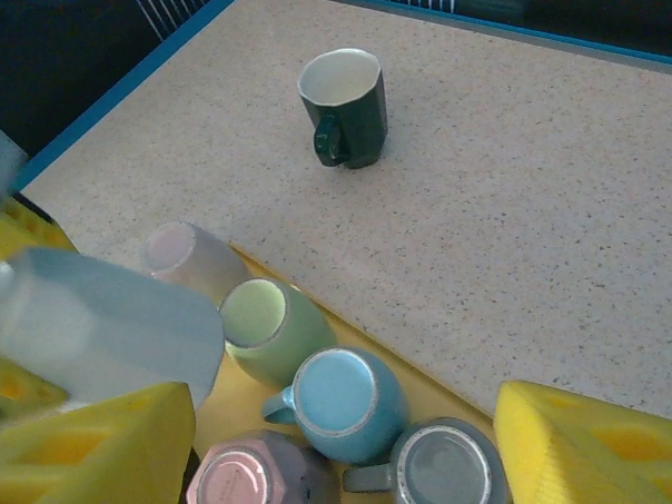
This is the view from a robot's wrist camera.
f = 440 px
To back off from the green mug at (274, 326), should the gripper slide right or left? Right.
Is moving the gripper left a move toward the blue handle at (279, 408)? Yes.
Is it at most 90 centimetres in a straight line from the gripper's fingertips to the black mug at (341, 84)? Yes.
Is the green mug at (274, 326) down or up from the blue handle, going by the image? Up.
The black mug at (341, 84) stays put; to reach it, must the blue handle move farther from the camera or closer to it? Farther.
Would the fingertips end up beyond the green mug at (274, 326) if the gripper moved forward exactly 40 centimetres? Yes.
